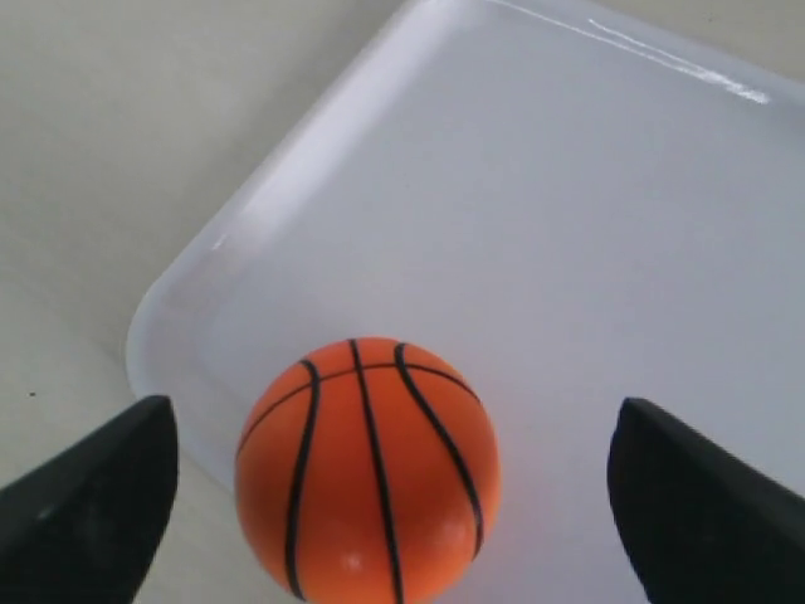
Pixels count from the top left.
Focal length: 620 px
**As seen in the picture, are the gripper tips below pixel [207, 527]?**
no

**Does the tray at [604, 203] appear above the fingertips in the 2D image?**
yes

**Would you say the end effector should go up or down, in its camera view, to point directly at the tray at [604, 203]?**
up

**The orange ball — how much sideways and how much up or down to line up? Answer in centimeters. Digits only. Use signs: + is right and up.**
-0.6, -0.2

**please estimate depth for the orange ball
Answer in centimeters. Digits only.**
11.5

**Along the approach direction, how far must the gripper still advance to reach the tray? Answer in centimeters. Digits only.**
8.2

